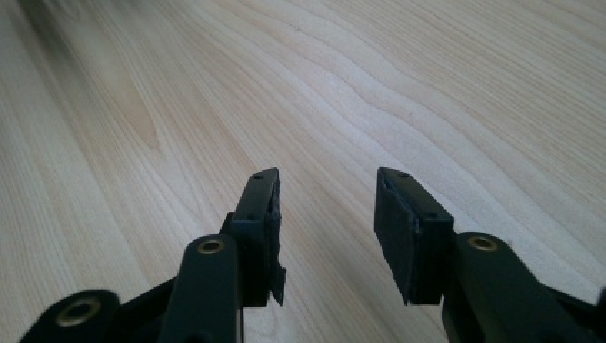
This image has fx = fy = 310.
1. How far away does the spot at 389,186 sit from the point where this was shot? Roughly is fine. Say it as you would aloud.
nine centimetres
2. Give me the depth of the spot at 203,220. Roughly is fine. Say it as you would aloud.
sixteen centimetres
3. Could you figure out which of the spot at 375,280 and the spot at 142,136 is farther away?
the spot at 142,136
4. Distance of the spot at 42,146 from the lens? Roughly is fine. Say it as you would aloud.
nineteen centimetres
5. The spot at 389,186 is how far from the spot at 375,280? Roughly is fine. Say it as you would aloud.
six centimetres
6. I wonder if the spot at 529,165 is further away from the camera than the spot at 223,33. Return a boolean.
false
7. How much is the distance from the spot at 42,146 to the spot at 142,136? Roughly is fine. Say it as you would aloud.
seven centimetres
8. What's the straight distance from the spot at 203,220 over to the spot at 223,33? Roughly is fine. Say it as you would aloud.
thirteen centimetres
